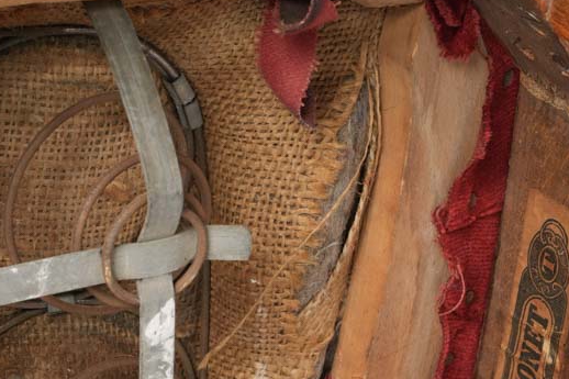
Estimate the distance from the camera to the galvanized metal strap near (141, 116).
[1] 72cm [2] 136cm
[1] 72cm

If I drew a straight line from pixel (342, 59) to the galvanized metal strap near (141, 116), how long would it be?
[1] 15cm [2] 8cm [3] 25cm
[2] 8cm

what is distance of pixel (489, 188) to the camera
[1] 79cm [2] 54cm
[1] 79cm

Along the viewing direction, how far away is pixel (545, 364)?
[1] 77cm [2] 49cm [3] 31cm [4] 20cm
[1] 77cm

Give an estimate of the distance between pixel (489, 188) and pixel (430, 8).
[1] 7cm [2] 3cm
[1] 7cm

